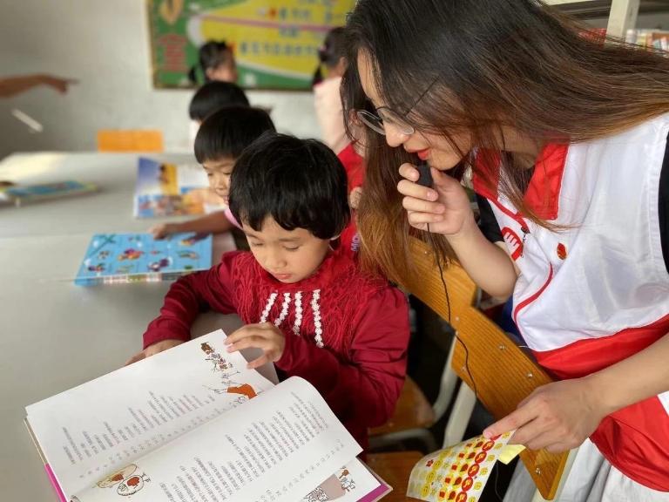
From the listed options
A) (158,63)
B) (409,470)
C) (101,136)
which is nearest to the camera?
(409,470)

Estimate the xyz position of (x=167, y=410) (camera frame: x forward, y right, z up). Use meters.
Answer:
(0.62, -0.20, -0.19)

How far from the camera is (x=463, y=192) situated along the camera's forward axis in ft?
2.69

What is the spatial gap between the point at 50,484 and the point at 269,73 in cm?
310

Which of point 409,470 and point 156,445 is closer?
point 156,445

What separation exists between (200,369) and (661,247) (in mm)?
589

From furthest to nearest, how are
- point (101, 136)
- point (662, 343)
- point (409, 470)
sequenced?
1. point (101, 136)
2. point (409, 470)
3. point (662, 343)

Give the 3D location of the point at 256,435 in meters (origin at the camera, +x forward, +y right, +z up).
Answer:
(0.55, -0.09, -0.20)

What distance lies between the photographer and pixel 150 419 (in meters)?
0.61

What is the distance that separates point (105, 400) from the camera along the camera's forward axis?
63 centimetres

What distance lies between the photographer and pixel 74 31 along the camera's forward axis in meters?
2.93

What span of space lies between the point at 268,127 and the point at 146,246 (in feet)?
1.33

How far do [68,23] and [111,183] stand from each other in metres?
1.72

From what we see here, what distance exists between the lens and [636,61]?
1.99 ft

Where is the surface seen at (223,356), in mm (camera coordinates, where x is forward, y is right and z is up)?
(713, -156, -147)

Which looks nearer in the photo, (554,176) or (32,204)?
(554,176)

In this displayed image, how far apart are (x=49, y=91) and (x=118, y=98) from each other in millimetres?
377

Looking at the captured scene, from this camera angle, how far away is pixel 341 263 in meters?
0.86

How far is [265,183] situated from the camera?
2.54 ft

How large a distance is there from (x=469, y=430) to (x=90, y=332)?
1168 millimetres

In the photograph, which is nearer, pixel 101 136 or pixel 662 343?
pixel 662 343

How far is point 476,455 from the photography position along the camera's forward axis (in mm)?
557

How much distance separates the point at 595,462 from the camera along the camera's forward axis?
81cm
